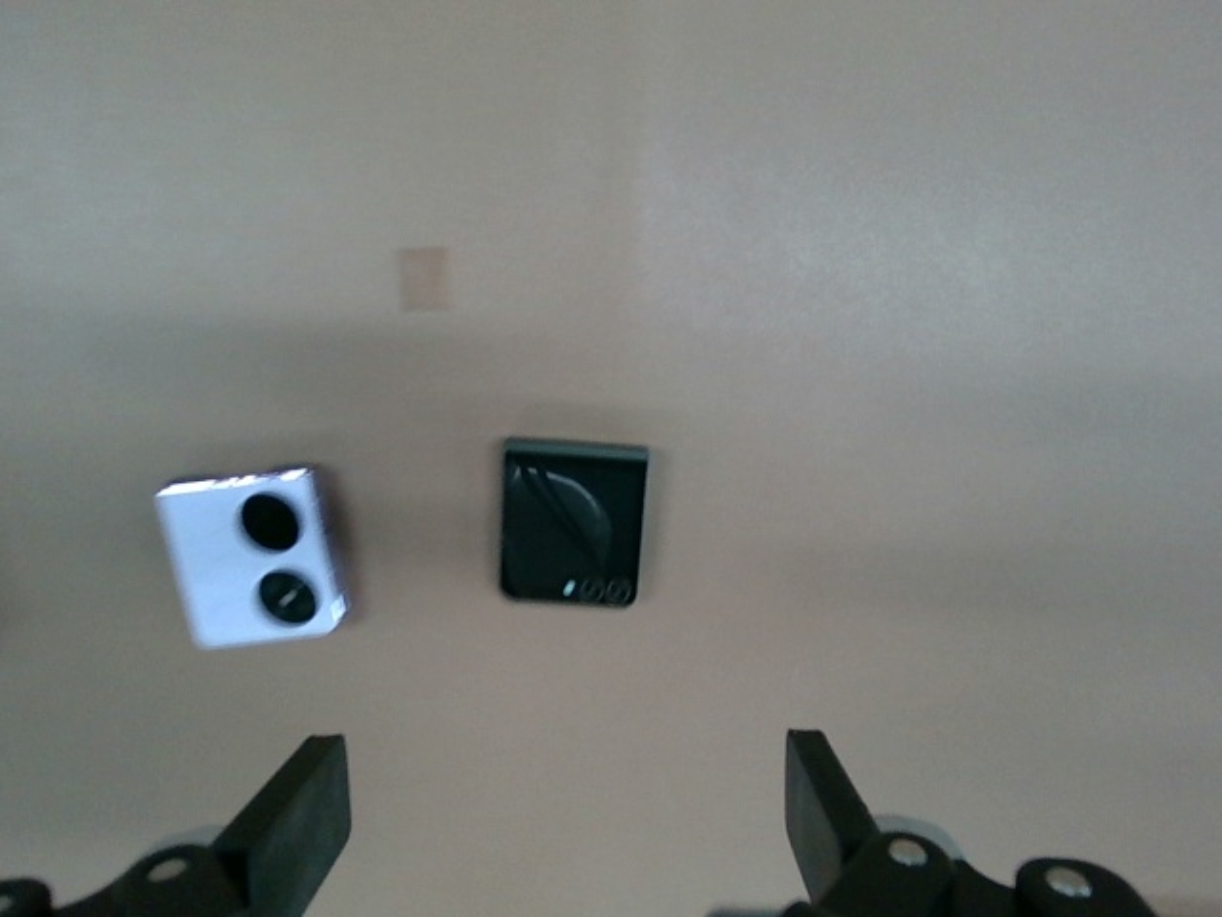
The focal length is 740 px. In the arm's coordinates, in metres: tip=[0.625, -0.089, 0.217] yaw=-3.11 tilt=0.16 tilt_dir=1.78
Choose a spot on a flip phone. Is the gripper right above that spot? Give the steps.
Flip phone: at (575, 522)
Spot straight below the gripper: (583, 488)
Gap right in the picture ≈ -0.005 m
Gap up in the picture ≈ -0.018 m
Picture right, in the arm's axes = (cos(yaw), sin(yaw)) = (cos(-3.11), sin(-3.11)) = (-1.000, -0.032)
Picture up, in the arm's axes = (-sin(yaw), cos(yaw)) = (0.032, -1.000)
Move = gap right × picture right + gap up × picture up = -0.005 × (-1.000, -0.032) + (-0.018) × (0.032, -1.000) = (0.004, 0.018) m
Target = tip + move = (0.625, -0.089) + (0.004, 0.018) = (0.629, -0.071) m
Length of the move = √(0.004² + 0.018²) = 0.018 m
Lined up (within 0.02 m)? 0.018 < 0.02, so yes
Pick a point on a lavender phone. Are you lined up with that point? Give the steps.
Lavender phone: at (254, 554)
Spot straight below the gripper: (583, 488)
Gap right in the picture ≈ -0.165 m
Gap up in the picture ≈ -0.029 m
Picture right, in the arm's axes = (cos(yaw), sin(yaw)) = (cos(-3.11), sin(-3.11)) = (-1.000, -0.032)
Picture up, in the arm's axes = (-sin(yaw), cos(yaw)) = (0.032, -1.000)
Move = gap right × picture right + gap up × picture up = -0.165 × (-1.000, -0.032) + (-0.029) × (0.032, -1.000) = (0.164, 0.034) m
Target = tip + move = (0.625, -0.089) + (0.164, 0.034) = (0.789, -0.055) m
Length of the move = √(0.164² + 0.034²) = 0.167 m
Lined up (within 0.02 m)? 0.167 ≥ 0.02, so no
